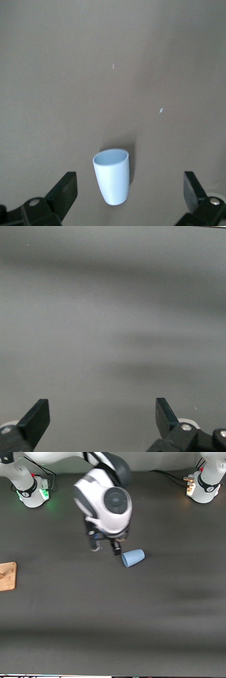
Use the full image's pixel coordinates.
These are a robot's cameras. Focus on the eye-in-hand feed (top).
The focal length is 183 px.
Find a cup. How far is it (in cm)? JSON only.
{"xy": [111, 176], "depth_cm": 38.8}
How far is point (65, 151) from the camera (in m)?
0.416
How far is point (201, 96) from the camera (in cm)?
47.2
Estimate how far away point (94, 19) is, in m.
0.399
